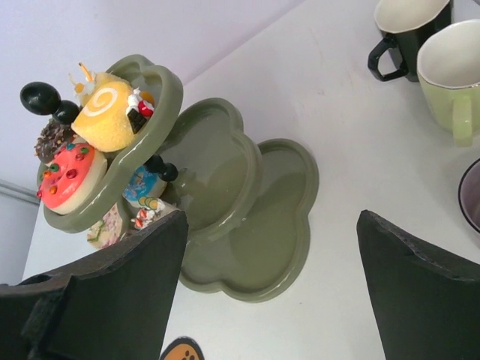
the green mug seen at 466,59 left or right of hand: right
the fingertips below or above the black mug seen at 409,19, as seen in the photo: below
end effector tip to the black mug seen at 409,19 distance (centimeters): 33.4
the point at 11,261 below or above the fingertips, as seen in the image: below
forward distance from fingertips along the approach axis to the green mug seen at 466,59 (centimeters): 23.1
